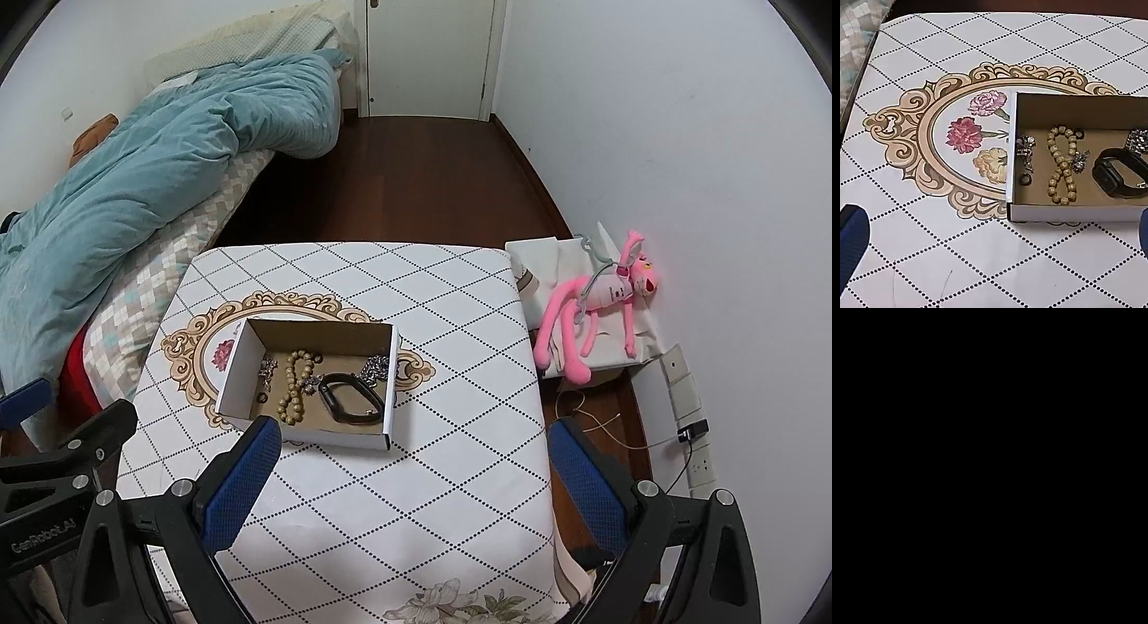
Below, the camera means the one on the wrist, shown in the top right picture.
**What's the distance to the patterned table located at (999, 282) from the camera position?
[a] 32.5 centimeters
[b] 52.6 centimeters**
[a] 32.5 centimeters

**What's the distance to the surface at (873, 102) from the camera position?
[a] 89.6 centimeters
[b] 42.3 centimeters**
[b] 42.3 centimeters

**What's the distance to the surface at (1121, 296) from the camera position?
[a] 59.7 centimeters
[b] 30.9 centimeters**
[b] 30.9 centimeters

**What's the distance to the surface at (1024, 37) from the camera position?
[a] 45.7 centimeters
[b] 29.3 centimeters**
[a] 45.7 centimeters

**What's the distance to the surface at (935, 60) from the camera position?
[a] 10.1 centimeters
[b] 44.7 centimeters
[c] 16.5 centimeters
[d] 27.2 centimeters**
[b] 44.7 centimeters

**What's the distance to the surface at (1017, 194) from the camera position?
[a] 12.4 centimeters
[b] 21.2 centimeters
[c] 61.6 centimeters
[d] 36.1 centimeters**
[d] 36.1 centimeters

